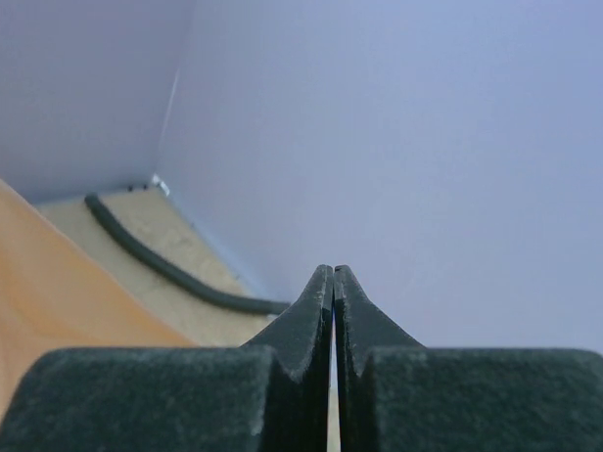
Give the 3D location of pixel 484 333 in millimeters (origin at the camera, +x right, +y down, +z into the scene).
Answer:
(219, 128, 489)

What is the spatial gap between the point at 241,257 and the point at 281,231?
4.52 inches

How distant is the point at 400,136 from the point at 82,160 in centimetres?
55.5

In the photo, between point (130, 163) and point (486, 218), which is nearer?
point (486, 218)

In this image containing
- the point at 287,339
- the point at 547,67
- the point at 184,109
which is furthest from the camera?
the point at 184,109

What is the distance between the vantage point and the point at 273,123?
2.119 feet

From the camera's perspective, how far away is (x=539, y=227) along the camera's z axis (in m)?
0.427

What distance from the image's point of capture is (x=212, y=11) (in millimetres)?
680

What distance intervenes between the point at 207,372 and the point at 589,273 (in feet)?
1.562

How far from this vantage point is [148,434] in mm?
31

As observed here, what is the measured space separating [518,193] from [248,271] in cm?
45.9

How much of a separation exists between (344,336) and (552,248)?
42.3cm

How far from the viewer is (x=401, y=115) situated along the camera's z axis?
50.6 cm

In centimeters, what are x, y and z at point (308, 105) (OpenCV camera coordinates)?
(1.1, -16.8, 59.4)

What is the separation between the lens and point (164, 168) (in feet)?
2.823

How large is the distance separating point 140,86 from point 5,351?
487 millimetres

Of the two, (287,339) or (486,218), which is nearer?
(287,339)

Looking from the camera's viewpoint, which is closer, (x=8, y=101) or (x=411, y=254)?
(x=411, y=254)

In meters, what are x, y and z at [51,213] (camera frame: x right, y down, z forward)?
(-0.391, -0.019, 0.698)

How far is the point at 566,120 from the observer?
1.287ft

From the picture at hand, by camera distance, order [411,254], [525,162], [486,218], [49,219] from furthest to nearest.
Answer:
[49,219] → [411,254] → [486,218] → [525,162]

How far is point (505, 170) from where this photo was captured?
43.8 centimetres

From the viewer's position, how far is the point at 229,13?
2.156ft
